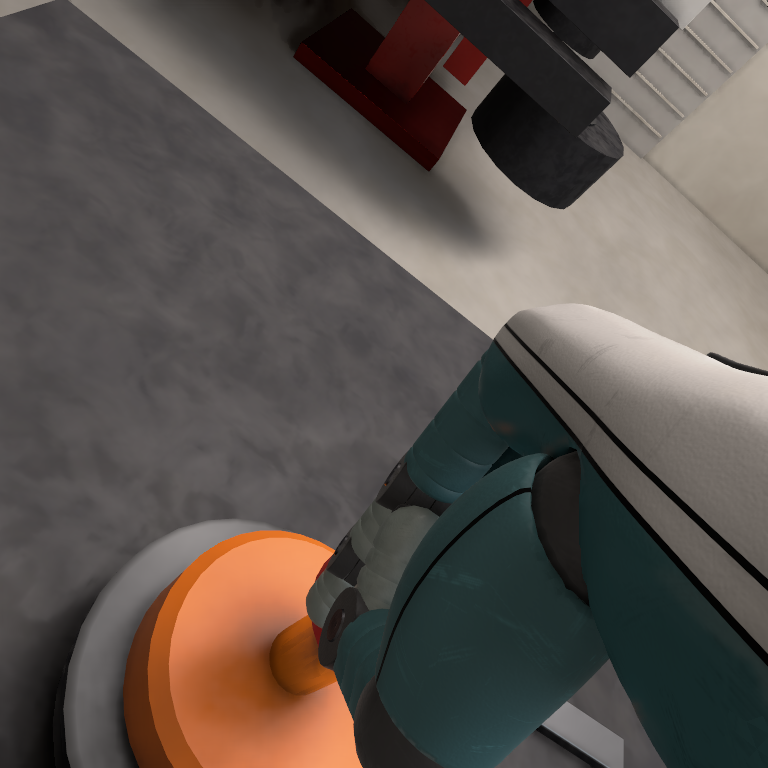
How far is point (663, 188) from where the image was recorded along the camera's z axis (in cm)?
464.3

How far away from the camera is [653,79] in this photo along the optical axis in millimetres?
4392

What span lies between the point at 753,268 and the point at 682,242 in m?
1.05

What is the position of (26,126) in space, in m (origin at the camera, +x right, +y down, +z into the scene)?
(-0.252, -0.182, 0.474)

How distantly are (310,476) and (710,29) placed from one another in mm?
4784

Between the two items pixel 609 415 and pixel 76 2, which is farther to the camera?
pixel 76 2

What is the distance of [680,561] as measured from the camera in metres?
0.06

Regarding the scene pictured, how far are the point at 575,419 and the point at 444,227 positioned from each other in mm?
2535

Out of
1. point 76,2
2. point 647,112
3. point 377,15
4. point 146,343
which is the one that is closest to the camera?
point 146,343

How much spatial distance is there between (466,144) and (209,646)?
10.189ft

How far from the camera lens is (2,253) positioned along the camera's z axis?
40.9 centimetres

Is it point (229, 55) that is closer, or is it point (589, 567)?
point (589, 567)

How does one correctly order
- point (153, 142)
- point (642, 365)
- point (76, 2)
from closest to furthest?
point (642, 365), point (153, 142), point (76, 2)

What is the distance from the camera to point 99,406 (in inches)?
15.40

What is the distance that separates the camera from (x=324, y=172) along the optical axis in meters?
2.27

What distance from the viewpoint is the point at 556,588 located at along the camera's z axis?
0.08 meters

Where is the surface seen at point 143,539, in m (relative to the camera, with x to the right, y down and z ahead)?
(-0.130, 0.084, 0.364)

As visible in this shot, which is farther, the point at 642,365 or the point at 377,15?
the point at 377,15

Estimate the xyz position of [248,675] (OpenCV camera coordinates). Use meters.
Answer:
(-0.054, 0.116, 0.268)

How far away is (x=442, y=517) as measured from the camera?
10.0cm

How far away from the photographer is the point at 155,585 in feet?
1.01

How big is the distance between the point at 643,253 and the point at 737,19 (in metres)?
1.70

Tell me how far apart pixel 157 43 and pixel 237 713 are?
7.577ft
